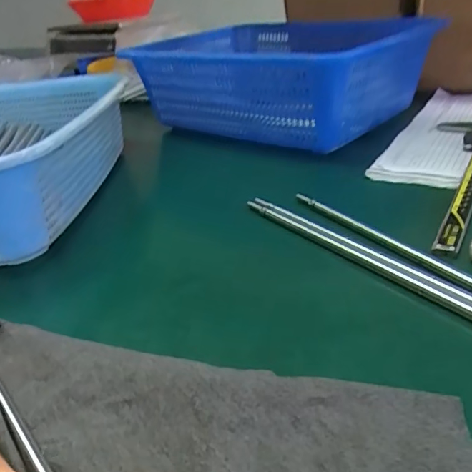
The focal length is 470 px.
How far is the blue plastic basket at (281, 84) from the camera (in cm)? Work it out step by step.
Endpoints: (117, 53), (432, 40)
True size ≈ 40.6 cm
Apparent size = sqrt((432 - 117)^2 + (53 - 40)^2) = 315 px
Depth = focal length * true size / apparent size = 470 * 40.6 / 315 = 60.6 cm
